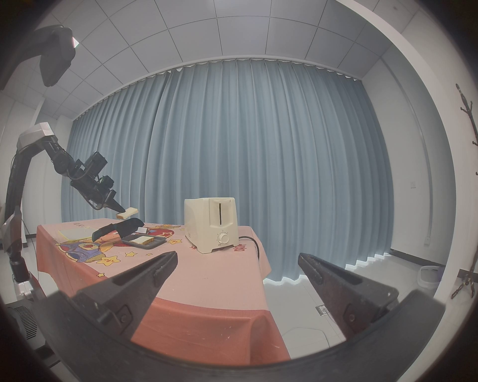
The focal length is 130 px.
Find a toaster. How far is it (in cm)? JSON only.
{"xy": [209, 218], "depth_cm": 36.7}
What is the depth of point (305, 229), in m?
1.203
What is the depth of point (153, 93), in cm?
137.2
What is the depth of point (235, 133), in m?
1.276
